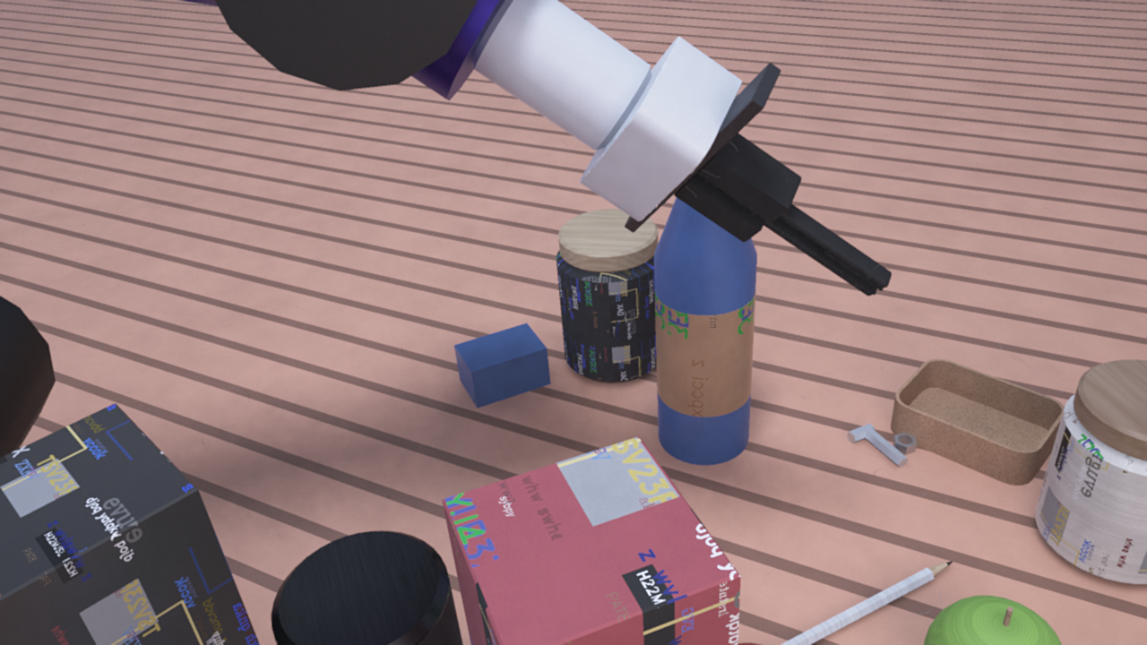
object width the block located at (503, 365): 6.4 centimetres
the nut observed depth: 59.5 centimetres
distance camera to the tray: 61.1 centimetres
